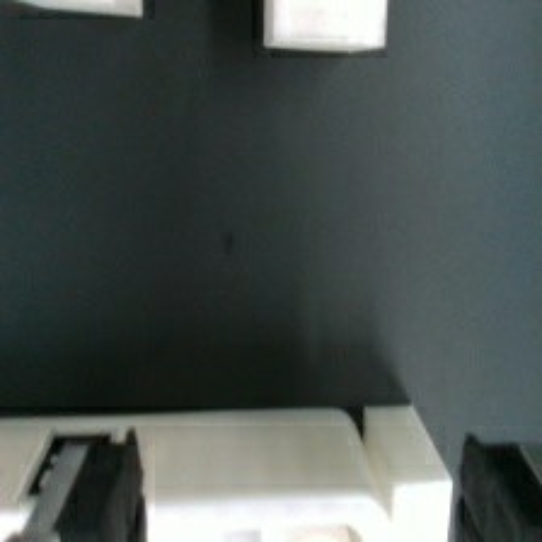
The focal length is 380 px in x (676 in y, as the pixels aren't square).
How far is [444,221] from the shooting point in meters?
0.145

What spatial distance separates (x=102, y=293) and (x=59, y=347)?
0.064 feet

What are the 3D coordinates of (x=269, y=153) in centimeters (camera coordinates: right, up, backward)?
(-0.2, 2.2, -13.5)

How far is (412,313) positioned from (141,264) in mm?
102

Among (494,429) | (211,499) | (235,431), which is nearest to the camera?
(211,499)

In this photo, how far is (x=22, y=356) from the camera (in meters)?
0.137

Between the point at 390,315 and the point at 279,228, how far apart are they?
0.048 metres

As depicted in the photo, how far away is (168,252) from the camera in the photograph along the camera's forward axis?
0.448 ft

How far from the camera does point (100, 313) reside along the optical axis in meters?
0.137

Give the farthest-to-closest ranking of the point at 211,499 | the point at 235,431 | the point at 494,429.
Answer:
the point at 494,429, the point at 235,431, the point at 211,499

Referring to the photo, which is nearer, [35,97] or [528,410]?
[35,97]

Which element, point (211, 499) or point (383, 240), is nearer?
point (211, 499)

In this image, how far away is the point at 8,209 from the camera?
0.129 m

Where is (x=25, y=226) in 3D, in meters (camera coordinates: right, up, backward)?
(-0.085, 0.008, -0.130)

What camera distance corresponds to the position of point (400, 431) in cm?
14.3

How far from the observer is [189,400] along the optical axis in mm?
145

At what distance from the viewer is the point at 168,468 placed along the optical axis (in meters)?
0.126

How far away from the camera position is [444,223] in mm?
145

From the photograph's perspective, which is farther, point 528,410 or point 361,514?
point 528,410

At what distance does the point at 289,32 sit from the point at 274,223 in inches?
1.69

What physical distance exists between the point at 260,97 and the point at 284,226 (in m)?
0.027

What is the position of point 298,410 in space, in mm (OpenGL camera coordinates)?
(9, -32, -150)

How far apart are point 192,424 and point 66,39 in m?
0.084
